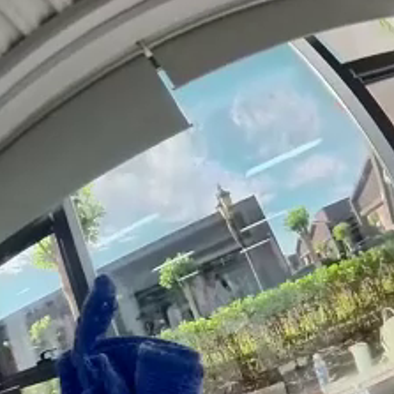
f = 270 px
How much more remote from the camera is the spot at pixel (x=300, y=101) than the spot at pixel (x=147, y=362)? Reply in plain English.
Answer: The offset in depth of the spot at pixel (x=300, y=101) relative to the spot at pixel (x=147, y=362) is 1.47 m.
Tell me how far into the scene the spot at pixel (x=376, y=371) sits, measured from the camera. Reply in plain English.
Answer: In this image, the depth of the spot at pixel (x=376, y=371) is roughly 1.02 m.
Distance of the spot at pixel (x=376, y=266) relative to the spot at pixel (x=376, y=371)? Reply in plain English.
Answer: The spot at pixel (x=376, y=266) lies at a distance from the spot at pixel (x=376, y=371) of about 0.51 m.
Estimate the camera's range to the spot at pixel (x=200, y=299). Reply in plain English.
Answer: The estimated depth of the spot at pixel (x=200, y=299) from the camera is 1.24 m.
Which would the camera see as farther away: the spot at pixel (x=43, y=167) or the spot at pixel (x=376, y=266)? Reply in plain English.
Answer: In this photo, of the spot at pixel (x=43, y=167) and the spot at pixel (x=376, y=266), the more distant one is the spot at pixel (x=43, y=167).
